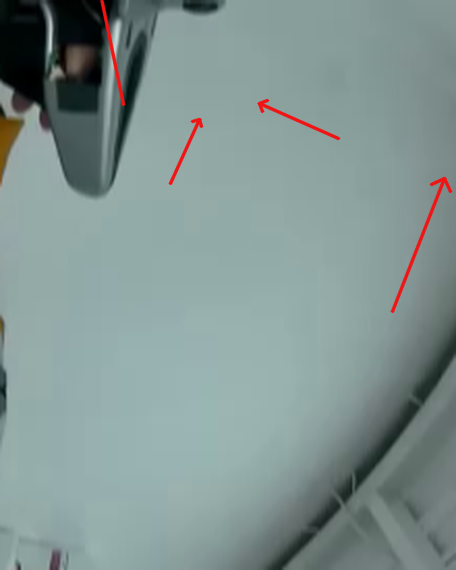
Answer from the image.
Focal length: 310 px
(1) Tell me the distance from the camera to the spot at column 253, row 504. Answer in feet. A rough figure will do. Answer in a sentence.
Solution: I'd say 5 ft.
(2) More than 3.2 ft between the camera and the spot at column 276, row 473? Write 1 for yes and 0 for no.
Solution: 1
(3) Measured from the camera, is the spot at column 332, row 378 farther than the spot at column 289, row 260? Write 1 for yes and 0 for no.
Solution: 1
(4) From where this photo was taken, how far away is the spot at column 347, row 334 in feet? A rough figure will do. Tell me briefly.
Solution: Roughly 4 ft from the viewpoint.
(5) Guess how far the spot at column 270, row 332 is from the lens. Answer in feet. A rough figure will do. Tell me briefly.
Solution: Approximately 4 ft.
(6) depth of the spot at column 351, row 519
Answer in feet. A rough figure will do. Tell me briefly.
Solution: 5 ft from the camera.
